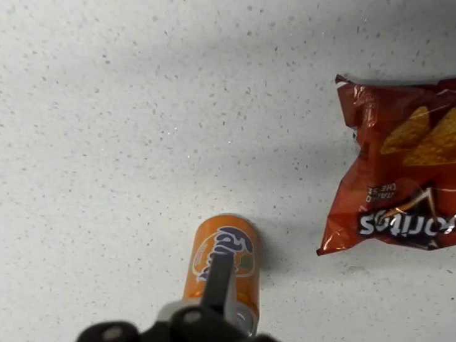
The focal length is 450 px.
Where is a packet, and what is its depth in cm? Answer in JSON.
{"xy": [425, 126], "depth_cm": 29.2}
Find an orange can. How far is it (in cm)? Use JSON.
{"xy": [227, 237], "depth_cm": 35.9}
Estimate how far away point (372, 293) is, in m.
0.441
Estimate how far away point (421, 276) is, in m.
0.428
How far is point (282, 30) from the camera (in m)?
0.305
